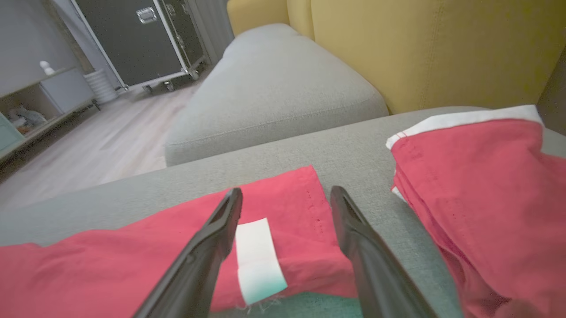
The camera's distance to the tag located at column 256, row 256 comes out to 15 centimeters.
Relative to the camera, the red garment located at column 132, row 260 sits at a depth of 17 centimeters.
